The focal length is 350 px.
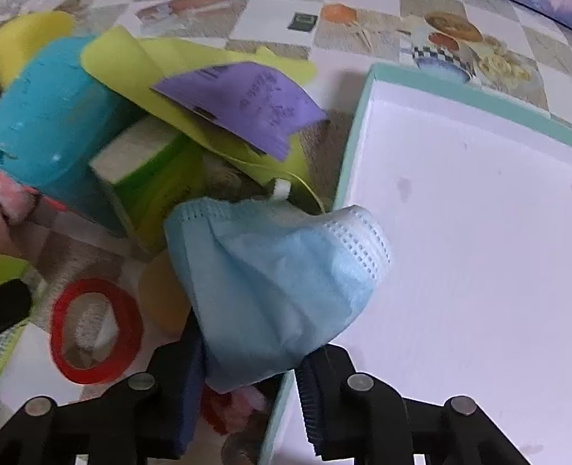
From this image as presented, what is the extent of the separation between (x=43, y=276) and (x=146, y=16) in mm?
252

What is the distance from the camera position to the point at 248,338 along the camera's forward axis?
0.323 feet

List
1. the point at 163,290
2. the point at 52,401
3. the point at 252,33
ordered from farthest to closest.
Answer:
1. the point at 252,33
2. the point at 163,290
3. the point at 52,401

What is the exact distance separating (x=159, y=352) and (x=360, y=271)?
64 mm

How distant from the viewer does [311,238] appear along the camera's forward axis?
10.6 centimetres

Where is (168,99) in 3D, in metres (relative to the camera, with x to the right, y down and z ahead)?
(-0.047, -0.054, 0.128)

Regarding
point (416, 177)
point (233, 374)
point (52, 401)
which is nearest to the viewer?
point (52, 401)

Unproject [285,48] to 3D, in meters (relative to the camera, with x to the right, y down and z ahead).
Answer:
(0.002, -0.136, 0.233)

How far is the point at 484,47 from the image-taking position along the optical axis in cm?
23.0

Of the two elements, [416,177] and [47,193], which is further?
[416,177]

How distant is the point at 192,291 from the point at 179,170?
0.060 m

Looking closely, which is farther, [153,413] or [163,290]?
[163,290]

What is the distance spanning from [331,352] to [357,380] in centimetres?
1.8

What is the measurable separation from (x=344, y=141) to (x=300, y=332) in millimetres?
135

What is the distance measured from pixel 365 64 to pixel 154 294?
20.5 cm

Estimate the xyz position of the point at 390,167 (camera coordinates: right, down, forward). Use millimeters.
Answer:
(60, -36, 190)

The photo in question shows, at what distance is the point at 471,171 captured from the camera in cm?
18.7

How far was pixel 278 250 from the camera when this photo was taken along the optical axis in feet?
0.348

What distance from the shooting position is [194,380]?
0.086 m

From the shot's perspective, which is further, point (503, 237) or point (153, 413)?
point (503, 237)

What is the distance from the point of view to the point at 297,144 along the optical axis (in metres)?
0.198

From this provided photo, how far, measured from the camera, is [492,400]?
0.468ft

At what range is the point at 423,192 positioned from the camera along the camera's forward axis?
18.4 cm
